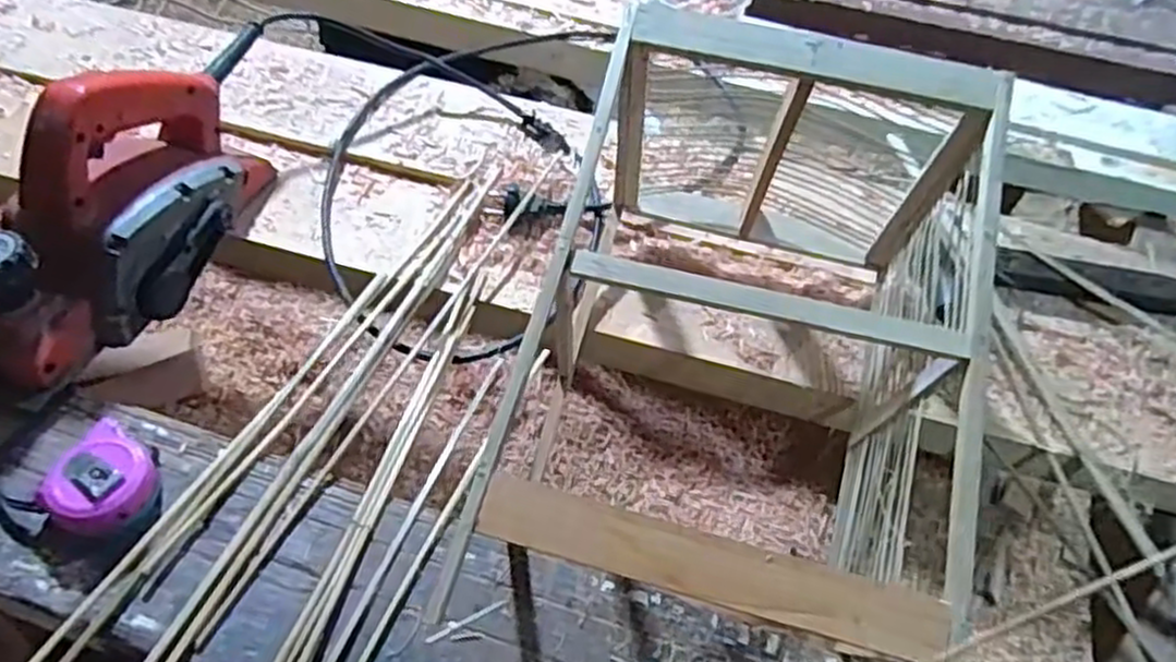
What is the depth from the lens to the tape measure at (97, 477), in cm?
48.1
